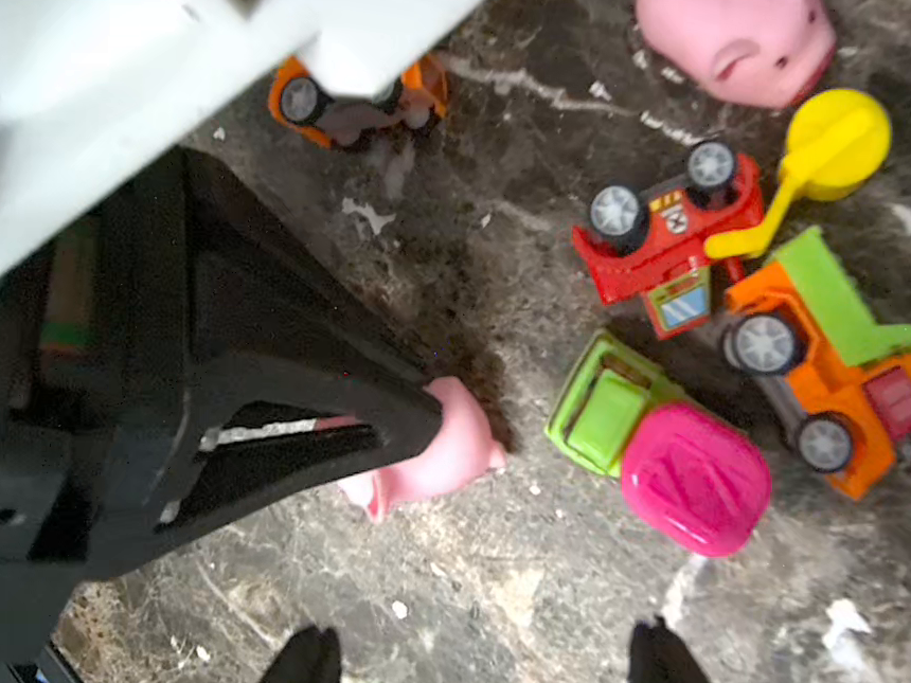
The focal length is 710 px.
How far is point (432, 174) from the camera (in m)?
0.21
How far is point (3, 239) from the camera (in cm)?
10.1
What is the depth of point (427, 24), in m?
0.10
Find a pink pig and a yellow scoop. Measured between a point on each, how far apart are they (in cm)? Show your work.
Pink pig: pixel (732, 15), depth ≈ 16.1 cm
Yellow scoop: pixel (838, 139), depth ≈ 15.1 cm
Gap in the image plane ≈ 3.3 cm
Depth gap = 16.1 - 15.1 = 1.0 cm
Distance = √(gap in the image plane² + depth gap²) = √(3.3² + 1.0²) = 3.4 cm
